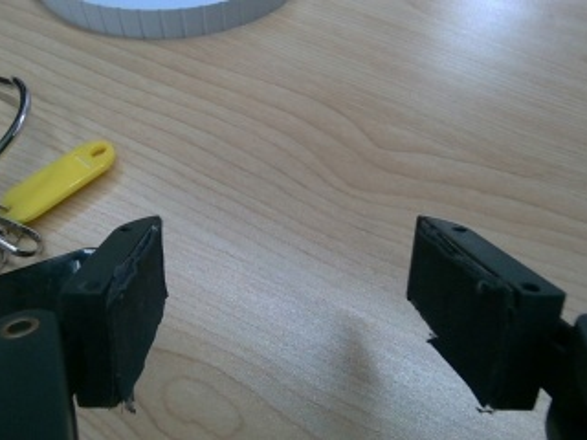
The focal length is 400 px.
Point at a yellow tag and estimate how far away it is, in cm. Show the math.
Location: (79, 167)
Opposite edges: (6, 213), (111, 146)
Apparent size = sqrt((111 - 6)^2 + (213 - 146)^2) = 125 px
Physical size: about 4.5 cm
Depth = focal length * physical size / apparent size = 400 * 4.5 / 125 = 14.4 cm
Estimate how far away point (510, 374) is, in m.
0.069
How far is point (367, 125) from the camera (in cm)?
17.4
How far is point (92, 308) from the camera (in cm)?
6.3
